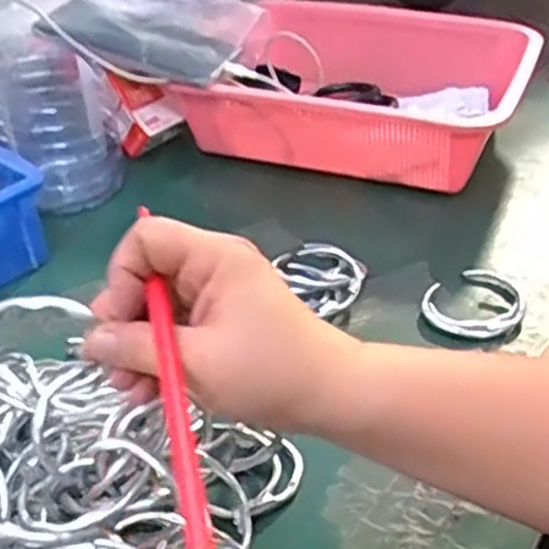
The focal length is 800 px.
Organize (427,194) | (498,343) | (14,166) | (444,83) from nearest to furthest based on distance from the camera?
(498,343)
(14,166)
(427,194)
(444,83)

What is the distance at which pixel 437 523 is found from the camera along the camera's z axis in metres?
0.396

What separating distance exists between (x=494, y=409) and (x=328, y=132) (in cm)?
35.3

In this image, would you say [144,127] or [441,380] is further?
[144,127]

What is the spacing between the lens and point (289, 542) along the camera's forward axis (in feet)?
1.276

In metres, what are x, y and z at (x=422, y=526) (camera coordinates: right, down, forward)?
(0.075, 0.127, 0.396)

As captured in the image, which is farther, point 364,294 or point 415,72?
point 415,72

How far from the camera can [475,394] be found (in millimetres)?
329

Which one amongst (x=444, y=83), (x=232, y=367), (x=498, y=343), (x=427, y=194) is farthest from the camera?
(x=444, y=83)

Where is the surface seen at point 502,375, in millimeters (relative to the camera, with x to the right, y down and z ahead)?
(96, 42, 332)

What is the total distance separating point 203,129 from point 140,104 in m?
0.061

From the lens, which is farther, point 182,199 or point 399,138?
point 182,199

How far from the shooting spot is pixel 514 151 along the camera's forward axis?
0.703 metres

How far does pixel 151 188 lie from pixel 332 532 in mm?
384

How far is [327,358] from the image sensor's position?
317 mm

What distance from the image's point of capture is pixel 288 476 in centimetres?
42.1

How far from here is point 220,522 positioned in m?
0.400

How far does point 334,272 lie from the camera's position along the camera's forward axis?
54.6cm

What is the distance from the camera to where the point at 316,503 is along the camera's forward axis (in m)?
0.410

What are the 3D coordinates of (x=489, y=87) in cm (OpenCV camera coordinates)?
(20.4, -17.7, 75.8)

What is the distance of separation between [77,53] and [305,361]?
0.423m

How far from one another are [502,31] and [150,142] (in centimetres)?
33.3

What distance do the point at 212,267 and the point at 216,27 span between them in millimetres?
418
